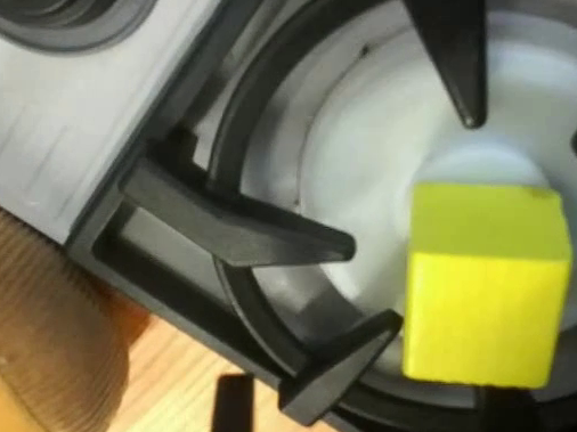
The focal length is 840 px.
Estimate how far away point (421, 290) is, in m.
0.15
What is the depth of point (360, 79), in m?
0.17
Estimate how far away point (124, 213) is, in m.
0.19
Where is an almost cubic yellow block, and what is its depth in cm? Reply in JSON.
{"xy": [487, 287], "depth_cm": 14.8}
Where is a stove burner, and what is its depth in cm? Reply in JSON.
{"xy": [535, 83], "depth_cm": 15.3}
